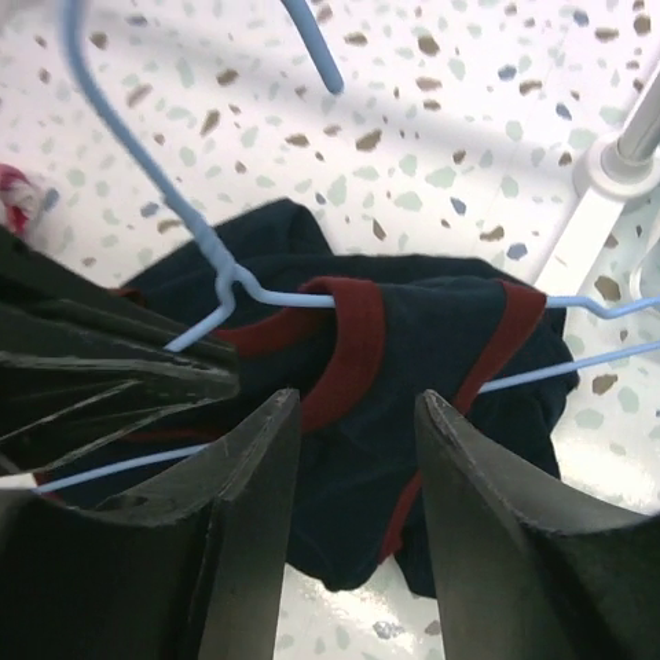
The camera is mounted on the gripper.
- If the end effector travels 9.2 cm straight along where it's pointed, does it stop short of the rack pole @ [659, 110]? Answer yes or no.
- Yes.
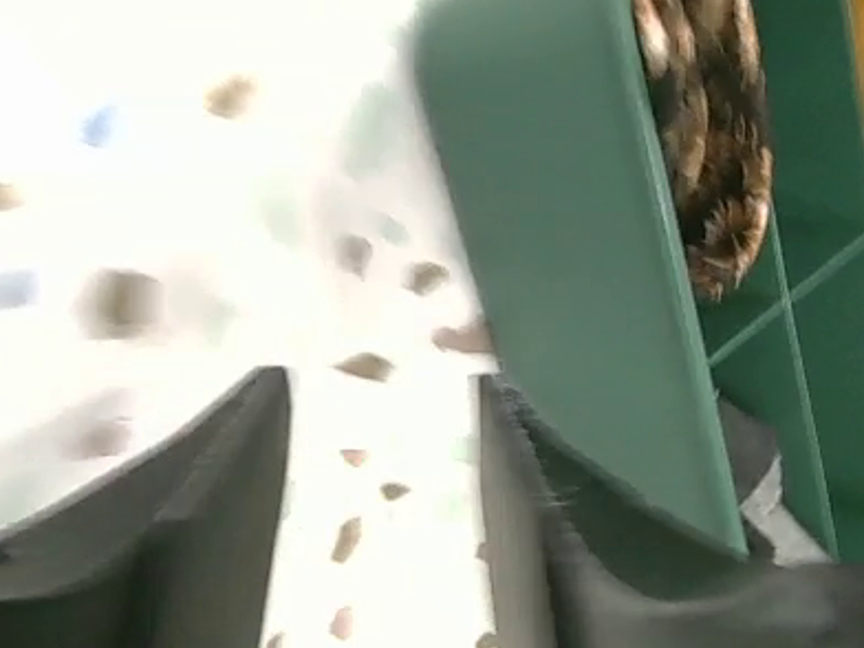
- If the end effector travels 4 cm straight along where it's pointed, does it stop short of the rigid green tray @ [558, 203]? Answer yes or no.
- Yes.
